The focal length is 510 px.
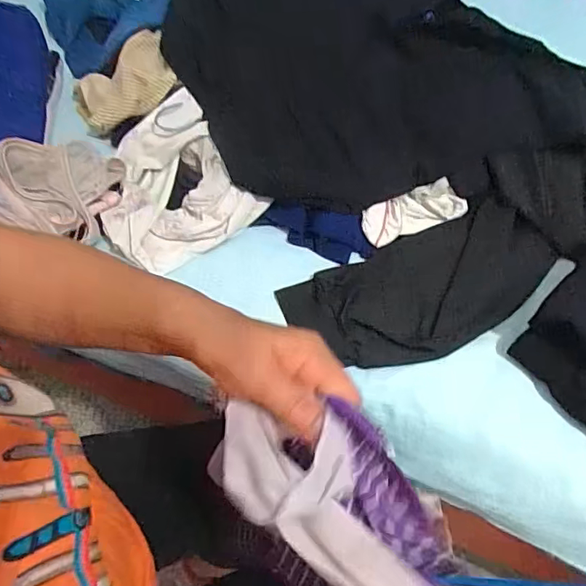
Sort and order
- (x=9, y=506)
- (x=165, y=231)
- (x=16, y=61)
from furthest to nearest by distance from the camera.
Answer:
(x=16, y=61), (x=165, y=231), (x=9, y=506)

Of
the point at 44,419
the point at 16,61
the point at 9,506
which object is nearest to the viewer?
the point at 9,506

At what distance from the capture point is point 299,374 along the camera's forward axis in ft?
0.972

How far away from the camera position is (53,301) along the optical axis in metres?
0.368

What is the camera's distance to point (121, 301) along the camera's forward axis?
0.347 m

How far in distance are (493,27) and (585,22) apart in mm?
698

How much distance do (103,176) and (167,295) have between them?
0.376 metres

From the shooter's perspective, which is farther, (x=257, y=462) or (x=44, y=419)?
(x=44, y=419)

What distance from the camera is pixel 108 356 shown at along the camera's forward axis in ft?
2.029

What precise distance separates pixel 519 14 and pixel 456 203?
843mm

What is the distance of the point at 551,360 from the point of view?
20.23 inches

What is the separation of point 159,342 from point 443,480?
0.345m

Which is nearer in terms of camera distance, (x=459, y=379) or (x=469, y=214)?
(x=459, y=379)

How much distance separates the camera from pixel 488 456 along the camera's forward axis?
1.660 ft

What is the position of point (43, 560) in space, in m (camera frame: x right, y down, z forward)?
(-0.139, 0.149, 0.283)

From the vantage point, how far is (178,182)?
2.163 feet

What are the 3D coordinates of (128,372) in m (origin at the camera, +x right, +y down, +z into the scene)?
(-0.205, 0.099, 0.631)

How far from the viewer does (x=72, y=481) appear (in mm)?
337

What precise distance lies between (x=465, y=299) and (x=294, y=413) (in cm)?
36.7

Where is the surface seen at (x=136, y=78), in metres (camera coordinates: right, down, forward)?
(-0.210, -0.287, 0.679)

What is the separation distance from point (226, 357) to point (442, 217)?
16.99 inches

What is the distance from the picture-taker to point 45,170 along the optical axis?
61.4 centimetres

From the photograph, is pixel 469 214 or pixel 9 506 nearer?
pixel 9 506
